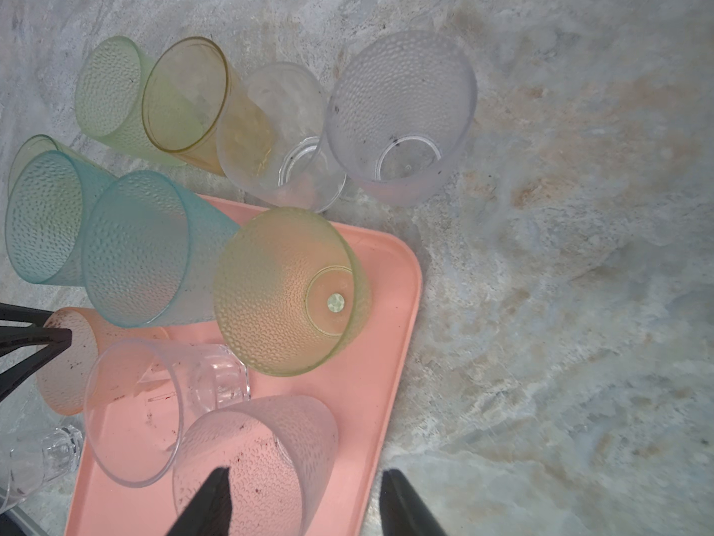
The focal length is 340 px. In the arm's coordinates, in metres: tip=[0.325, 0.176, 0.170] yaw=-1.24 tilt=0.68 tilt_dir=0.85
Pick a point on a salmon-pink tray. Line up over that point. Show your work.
Salmon-pink tray: pixel (119, 520)
Where the gripper would land: (385, 397)
Error right in the picture ~ -0.257 m
Error up in the picture ~ -0.123 m
Picture right, in the arm's axes = (cos(yaw), sin(yaw)) = (cos(-1.24), sin(-1.24)) = (0.325, -0.946)
Picture up, in the arm's axes = (-sin(yaw), cos(yaw)) = (0.946, 0.325)
Move = error right * picture right + error up * picture up = -0.257 * (0.325, -0.946) + (-0.123) * (0.946, 0.325) = (-0.200, 0.203) m
New position = tip + move = (0.325, 0.176) + (-0.200, 0.203) = (0.125, 0.379) m
Length of the move = sqrt((-0.200)**2 + 0.203**2) = 0.285 m
Lined up to begin with (within 0.02 m)? 0.285 >= 0.02, so no
